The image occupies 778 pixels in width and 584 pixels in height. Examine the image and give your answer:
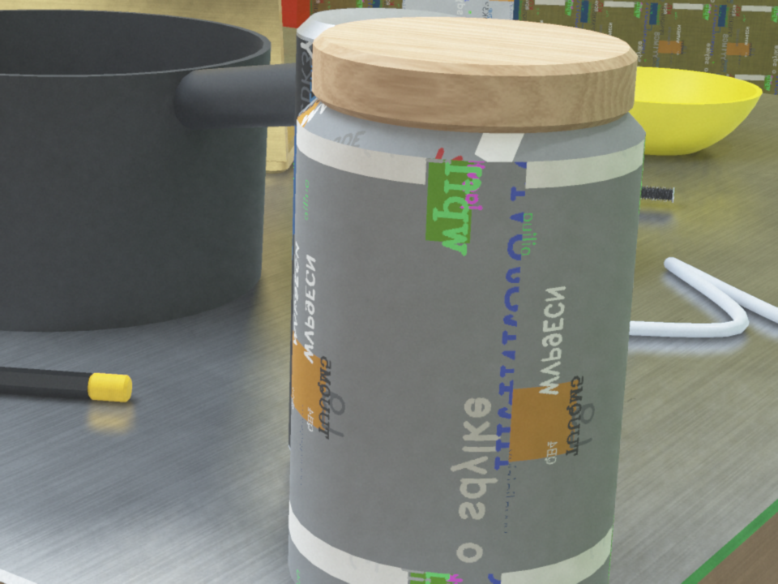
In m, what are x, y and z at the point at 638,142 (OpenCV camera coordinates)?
(0.057, -0.034, 0.382)

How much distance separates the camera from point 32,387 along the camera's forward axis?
0.55 metres

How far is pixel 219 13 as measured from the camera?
0.81m

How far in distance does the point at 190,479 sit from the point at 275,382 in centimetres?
8.7

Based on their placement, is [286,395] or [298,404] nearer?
[298,404]

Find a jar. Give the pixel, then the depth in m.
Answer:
(461,302), 0.368 m

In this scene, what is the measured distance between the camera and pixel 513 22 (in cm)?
42.1

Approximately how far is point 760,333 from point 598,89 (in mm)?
298

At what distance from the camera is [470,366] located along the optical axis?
14.65 inches

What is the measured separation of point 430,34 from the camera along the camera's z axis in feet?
1.30

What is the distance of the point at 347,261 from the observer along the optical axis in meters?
0.38

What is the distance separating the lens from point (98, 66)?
2.458ft

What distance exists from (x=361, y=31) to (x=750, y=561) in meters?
0.19

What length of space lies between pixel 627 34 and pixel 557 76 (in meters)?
3.95

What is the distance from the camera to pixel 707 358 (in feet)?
2.01

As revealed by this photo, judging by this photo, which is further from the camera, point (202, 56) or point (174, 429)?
point (202, 56)

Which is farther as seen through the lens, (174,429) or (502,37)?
(174,429)

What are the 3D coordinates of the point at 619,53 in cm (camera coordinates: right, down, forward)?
(5.2, -5.4, 37.8)
